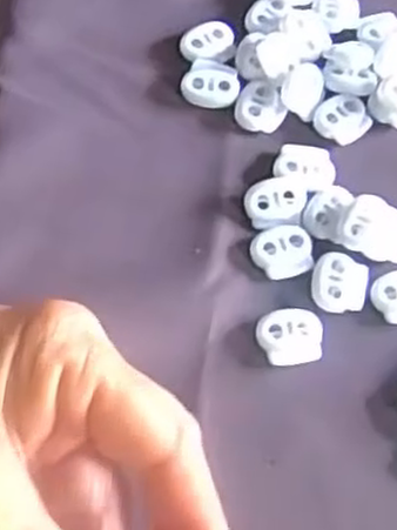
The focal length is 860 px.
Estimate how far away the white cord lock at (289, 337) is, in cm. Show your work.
Edge pixels: (254, 336), (323, 336)
True span ≈ 2.3 cm
Apparent span = 323 − 254 = 69 px
Distance = focal length × true span / apparent span = 860 × 2.3 / 69 = 28.7 cm
